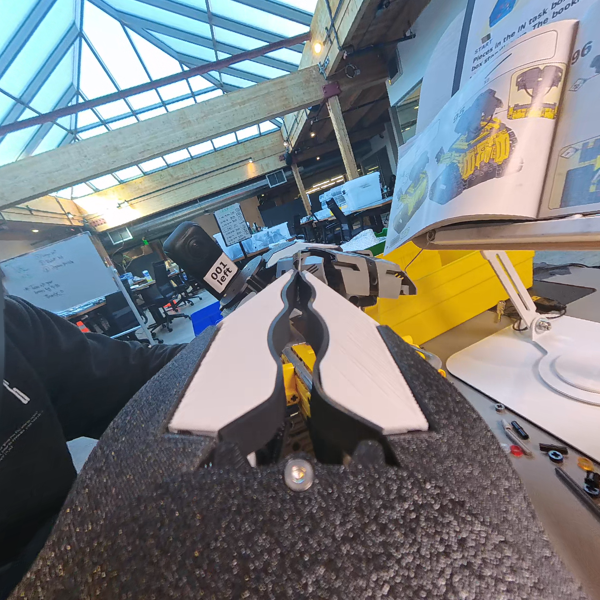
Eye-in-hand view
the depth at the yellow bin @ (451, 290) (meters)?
roughly 0.379 meters

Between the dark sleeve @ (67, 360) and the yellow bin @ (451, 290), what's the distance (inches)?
roughly 20.0 inches

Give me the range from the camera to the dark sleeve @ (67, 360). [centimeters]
roughly 33.5 centimeters

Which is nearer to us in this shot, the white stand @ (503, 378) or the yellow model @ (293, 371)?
the yellow model

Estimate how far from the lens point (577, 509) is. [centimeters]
roughly 16.9 centimeters

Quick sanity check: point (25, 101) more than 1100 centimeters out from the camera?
no

